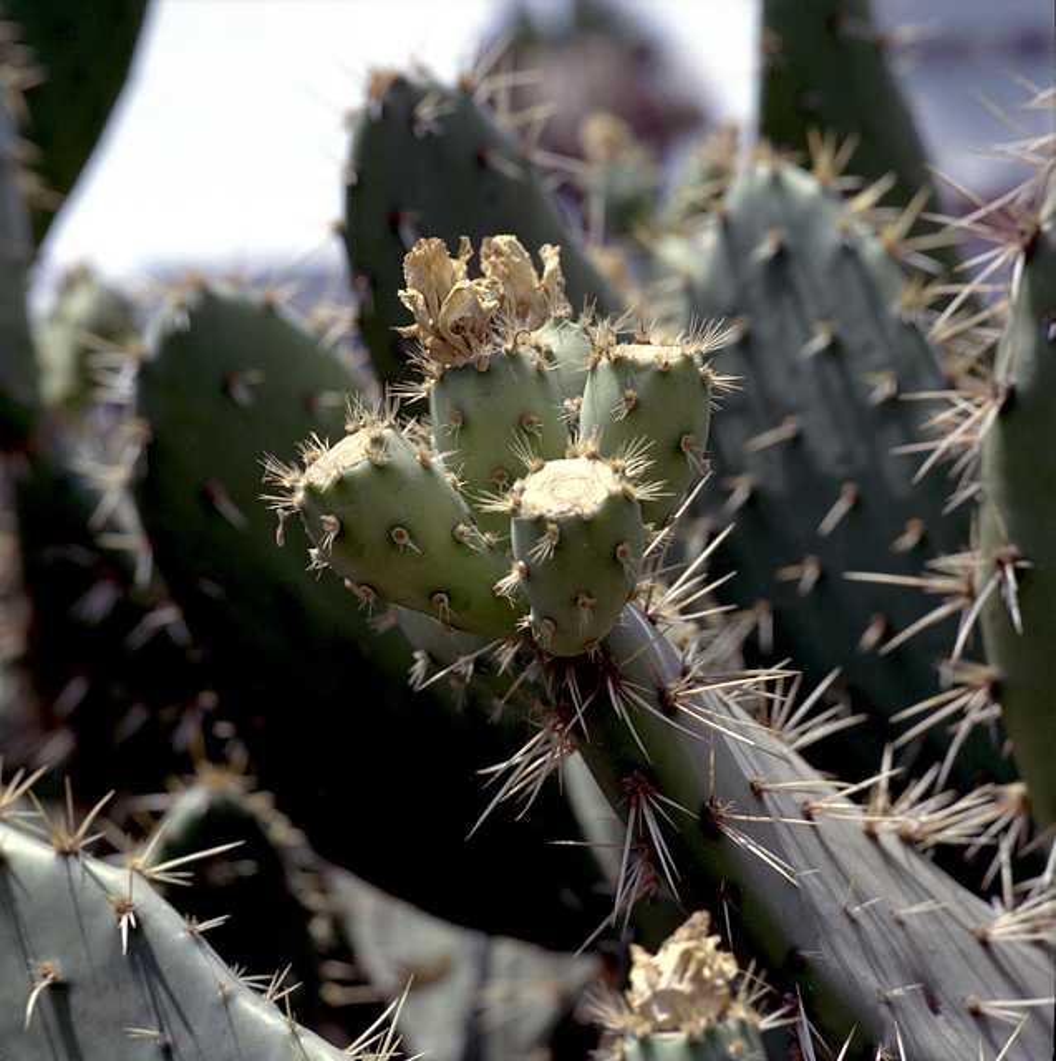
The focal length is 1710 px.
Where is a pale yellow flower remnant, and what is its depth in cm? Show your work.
Location: (446, 302)
Endpoints: (426, 239), (466, 362)
Size in the image = sqrt((466 - 426)**2 + (362 - 239)**2) = 129 px
True size ~ 3.8 cm
Distance from the camera = focal length * true size / size in the image = 1710 * 3.8 / 129 = 50.4 cm
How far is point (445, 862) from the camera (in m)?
0.724
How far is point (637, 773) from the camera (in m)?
0.511
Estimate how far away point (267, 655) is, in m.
0.749
